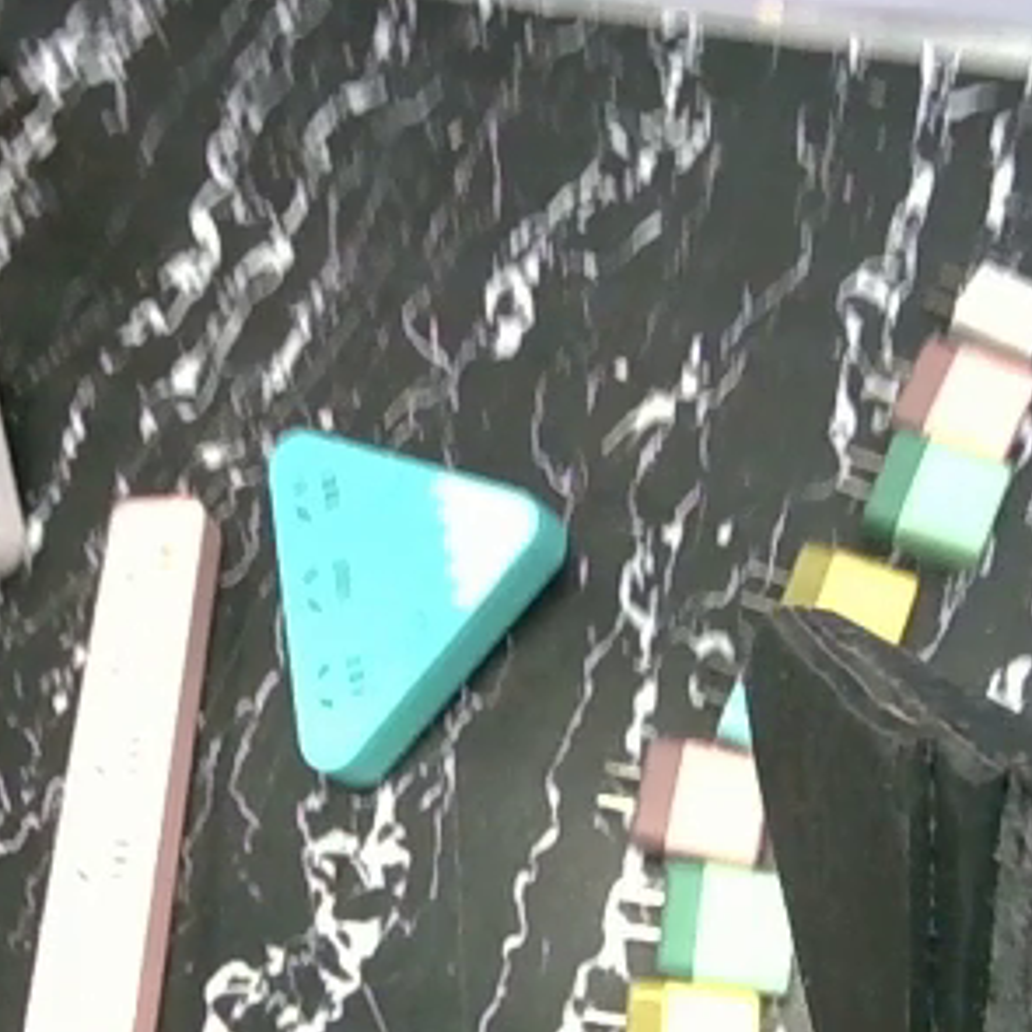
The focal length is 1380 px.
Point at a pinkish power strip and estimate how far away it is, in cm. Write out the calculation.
Position in the image: (103, 946)
Endpoints: (69, 773), (187, 788)
Span in pixels = sqrt((187 - 69)^2 + (788 - 773)^2) = 119 px
Real span: about 4.9 cm
Distance = focal length * real span / span in pixels = 1380 * 4.9 / 119 = 56.8 cm
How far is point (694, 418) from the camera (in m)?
0.590
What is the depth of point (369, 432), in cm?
62.8
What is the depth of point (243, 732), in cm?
58.1
